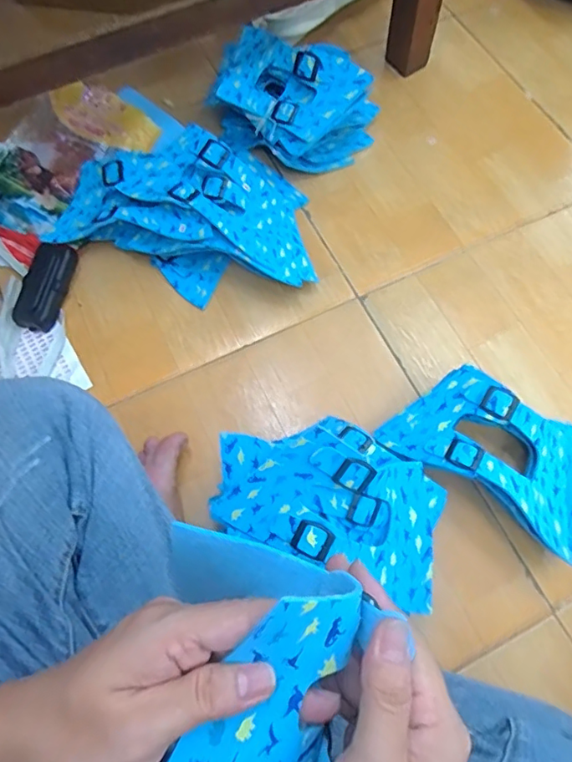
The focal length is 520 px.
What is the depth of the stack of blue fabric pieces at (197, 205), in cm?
65.0
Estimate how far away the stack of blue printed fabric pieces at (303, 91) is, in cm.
69.7
